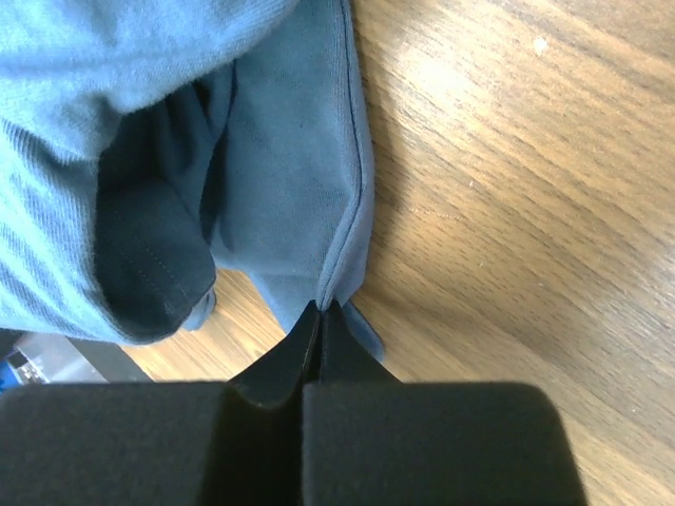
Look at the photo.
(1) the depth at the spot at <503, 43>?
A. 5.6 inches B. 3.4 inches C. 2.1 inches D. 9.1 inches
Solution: B.
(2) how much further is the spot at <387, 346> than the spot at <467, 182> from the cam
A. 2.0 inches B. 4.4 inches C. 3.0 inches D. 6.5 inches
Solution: A.
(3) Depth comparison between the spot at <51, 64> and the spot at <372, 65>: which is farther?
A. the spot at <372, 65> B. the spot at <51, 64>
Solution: A.
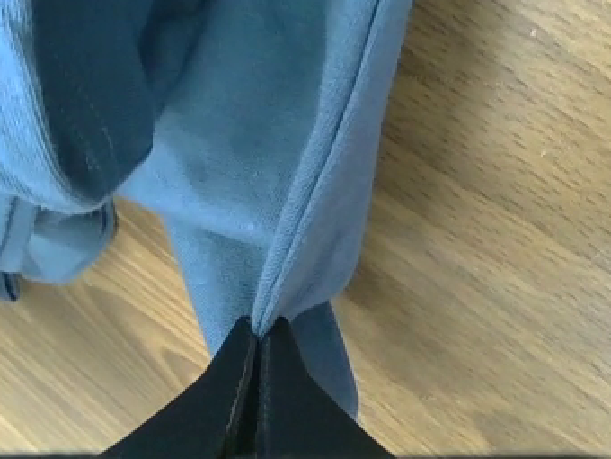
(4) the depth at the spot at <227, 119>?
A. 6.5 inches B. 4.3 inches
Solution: A.
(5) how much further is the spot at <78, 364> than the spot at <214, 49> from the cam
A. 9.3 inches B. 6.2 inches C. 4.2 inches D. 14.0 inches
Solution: C.
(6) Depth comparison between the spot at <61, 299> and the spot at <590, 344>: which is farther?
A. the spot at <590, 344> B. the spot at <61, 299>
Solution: B.
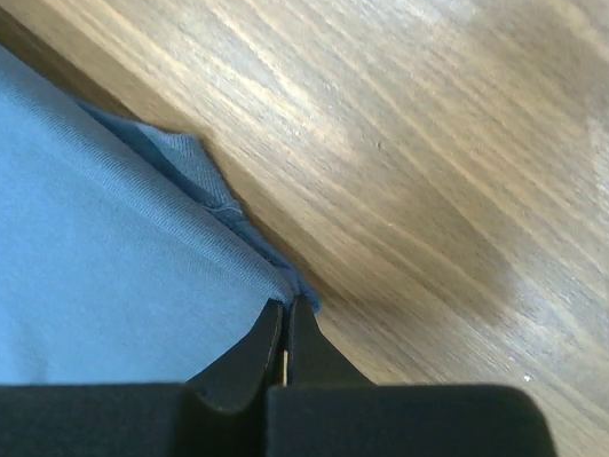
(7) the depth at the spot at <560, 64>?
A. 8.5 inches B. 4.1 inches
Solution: B.
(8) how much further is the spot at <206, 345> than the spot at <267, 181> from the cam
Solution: 0.9 inches.
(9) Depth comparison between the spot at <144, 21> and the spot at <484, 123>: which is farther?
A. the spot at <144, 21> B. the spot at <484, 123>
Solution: A.
